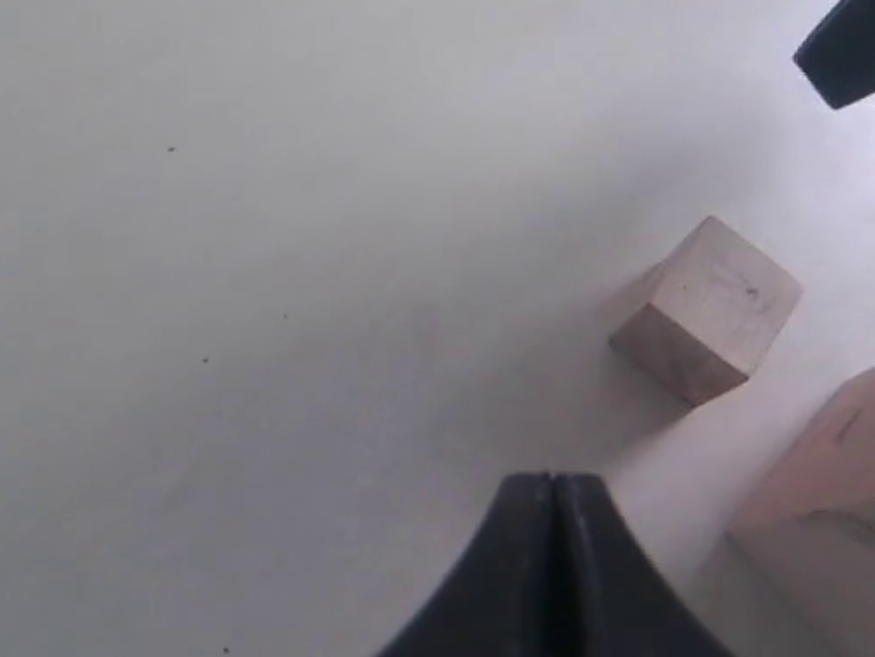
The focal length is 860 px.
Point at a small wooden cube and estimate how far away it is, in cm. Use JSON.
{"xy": [706, 332], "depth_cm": 26.1}
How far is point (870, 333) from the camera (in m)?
0.325
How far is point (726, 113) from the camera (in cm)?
34.2
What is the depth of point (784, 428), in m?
0.300
